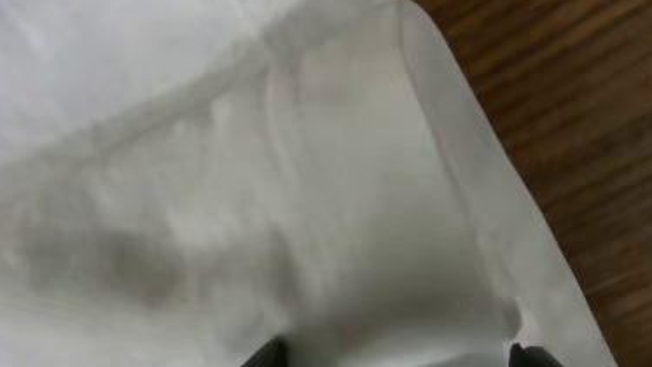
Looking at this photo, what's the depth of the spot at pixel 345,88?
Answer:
About 10.1 cm.
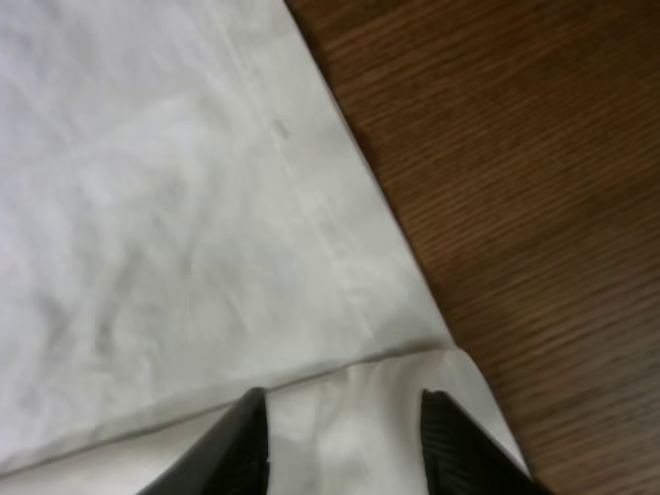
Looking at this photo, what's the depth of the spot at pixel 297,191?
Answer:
About 15.4 cm.
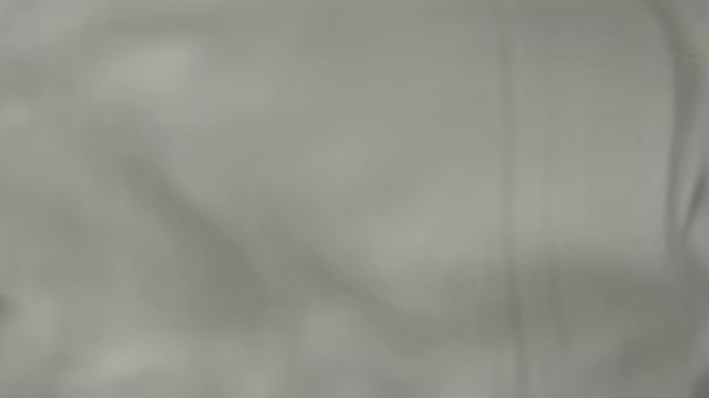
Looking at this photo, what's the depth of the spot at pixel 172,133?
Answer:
About 15.7 cm.
